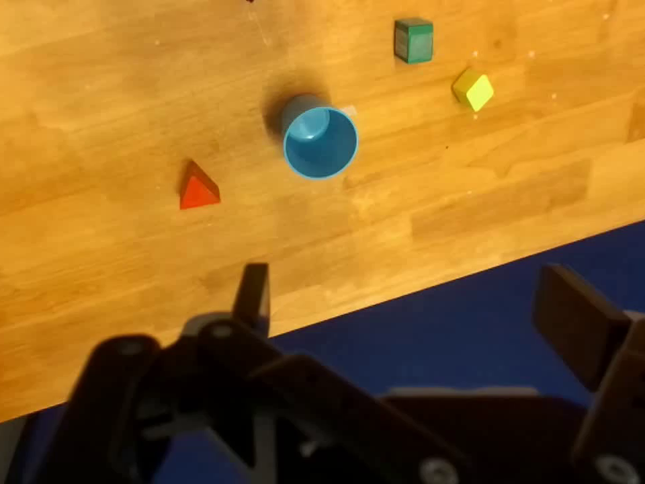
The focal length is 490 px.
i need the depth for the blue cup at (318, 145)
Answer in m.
0.576 meters
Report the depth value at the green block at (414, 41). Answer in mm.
513 millimeters
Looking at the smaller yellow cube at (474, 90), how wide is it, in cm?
4.4 centimeters
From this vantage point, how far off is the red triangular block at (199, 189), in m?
0.547 meters
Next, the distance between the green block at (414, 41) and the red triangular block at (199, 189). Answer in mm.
278 millimeters
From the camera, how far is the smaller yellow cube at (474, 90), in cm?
56.6 centimeters
